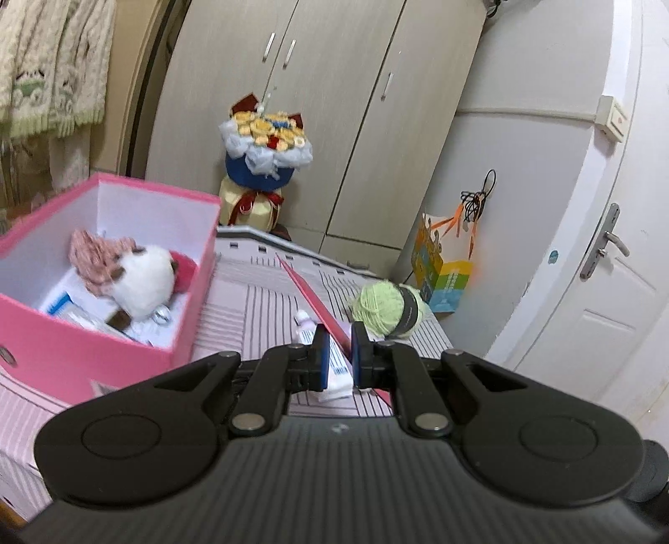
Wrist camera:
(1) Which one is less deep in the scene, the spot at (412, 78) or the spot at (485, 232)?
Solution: the spot at (485, 232)
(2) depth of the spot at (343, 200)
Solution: 115.3 centimeters
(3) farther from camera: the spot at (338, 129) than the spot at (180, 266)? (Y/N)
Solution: Y
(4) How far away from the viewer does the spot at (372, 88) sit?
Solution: 97.5 centimeters
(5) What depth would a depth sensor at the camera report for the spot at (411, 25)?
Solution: 88.2 centimeters
